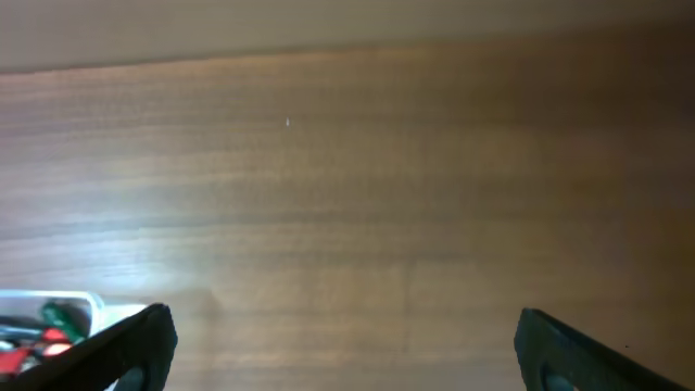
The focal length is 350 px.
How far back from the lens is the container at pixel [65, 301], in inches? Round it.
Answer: about 15 in
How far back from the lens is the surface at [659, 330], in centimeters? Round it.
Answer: about 36 cm
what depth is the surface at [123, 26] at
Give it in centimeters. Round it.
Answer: about 42 cm
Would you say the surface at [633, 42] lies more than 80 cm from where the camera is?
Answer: no
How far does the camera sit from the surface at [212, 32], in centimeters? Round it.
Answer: about 44 cm
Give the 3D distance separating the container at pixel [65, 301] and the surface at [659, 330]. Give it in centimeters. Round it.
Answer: about 64 cm
